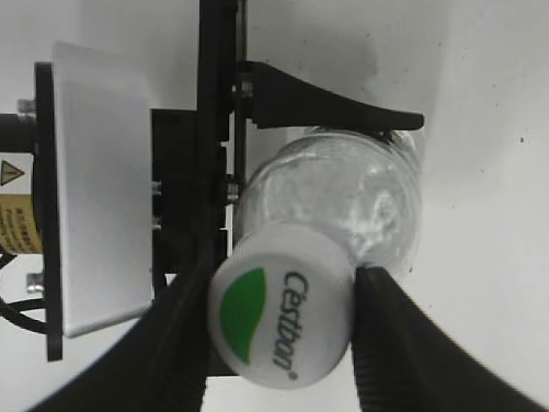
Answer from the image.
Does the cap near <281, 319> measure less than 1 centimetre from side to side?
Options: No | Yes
No
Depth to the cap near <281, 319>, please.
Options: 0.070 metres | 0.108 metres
0.108 metres
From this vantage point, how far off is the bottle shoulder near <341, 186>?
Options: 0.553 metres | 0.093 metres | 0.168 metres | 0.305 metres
0.168 metres
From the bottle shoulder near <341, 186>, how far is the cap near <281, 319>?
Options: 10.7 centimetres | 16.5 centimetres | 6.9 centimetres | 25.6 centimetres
6.9 centimetres
